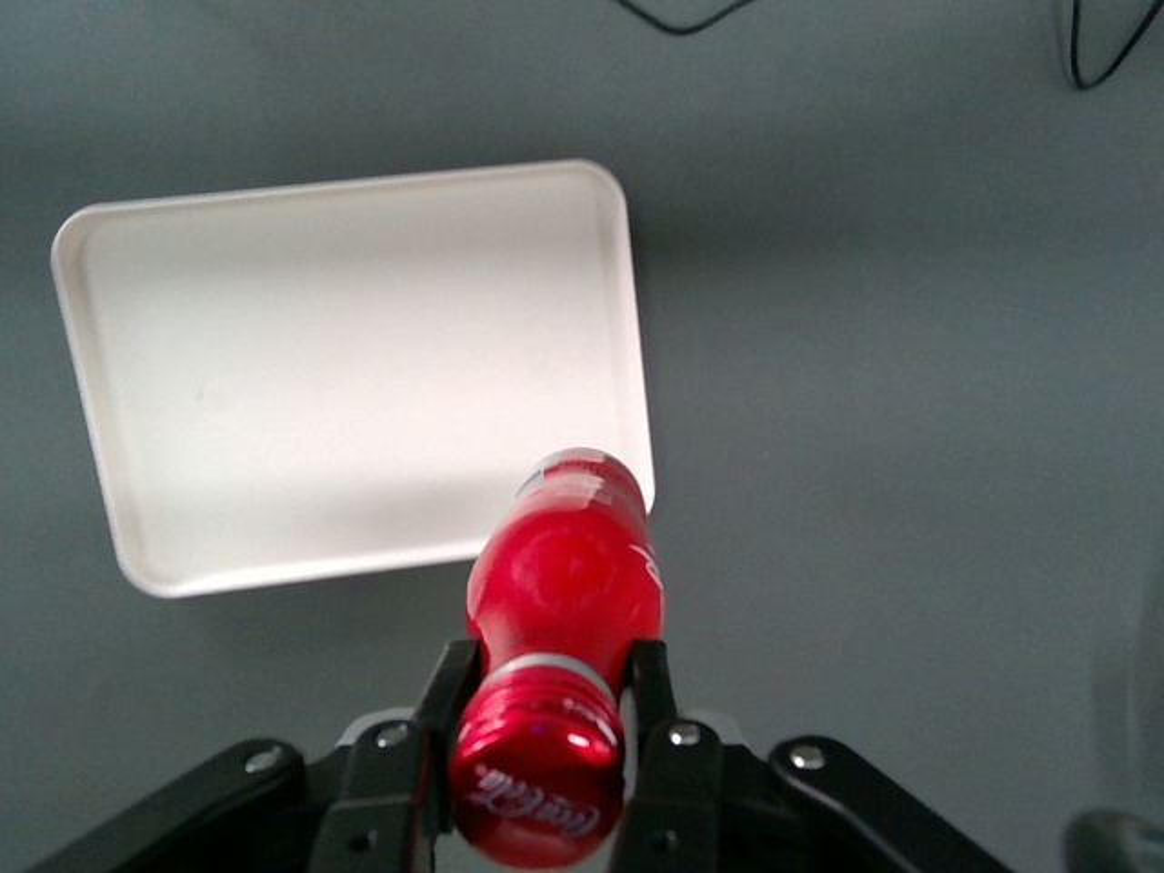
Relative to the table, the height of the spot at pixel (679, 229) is 0.0cm.
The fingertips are 35.3cm off the table.
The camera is 49.9cm above the table.
